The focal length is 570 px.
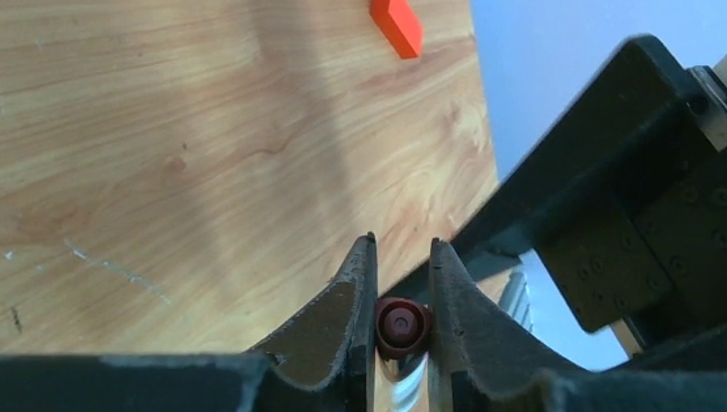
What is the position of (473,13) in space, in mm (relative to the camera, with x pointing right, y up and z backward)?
(117, 204, -584)

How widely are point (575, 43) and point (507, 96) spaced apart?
8.8 centimetres

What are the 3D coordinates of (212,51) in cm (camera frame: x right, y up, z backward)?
(-5.9, 6.1, -22.7)

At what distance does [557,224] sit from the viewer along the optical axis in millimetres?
175

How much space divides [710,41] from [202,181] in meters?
0.508

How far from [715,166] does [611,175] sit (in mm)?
27

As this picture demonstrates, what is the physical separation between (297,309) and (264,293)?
26 mm

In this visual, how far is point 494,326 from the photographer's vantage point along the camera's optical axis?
9.0cm

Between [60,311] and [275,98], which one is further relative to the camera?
[275,98]

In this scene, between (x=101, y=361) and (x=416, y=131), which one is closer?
(x=101, y=361)

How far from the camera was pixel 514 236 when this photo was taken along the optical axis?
0.172 meters

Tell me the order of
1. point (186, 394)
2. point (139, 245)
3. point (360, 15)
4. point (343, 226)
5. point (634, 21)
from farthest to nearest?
1. point (634, 21)
2. point (360, 15)
3. point (343, 226)
4. point (139, 245)
5. point (186, 394)

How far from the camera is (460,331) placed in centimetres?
8.8

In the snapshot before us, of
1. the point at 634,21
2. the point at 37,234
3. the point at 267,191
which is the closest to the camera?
the point at 37,234

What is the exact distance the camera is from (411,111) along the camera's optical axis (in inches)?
15.67

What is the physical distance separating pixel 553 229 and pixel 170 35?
152mm

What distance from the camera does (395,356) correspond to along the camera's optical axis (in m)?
0.122

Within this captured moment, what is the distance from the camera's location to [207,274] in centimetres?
22.1

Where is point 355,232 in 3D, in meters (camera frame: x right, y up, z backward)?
(-0.004, -0.014, -0.321)

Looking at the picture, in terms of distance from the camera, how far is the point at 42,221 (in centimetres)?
16.6

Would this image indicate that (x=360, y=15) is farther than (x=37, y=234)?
Yes

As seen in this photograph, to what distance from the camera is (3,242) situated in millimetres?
157
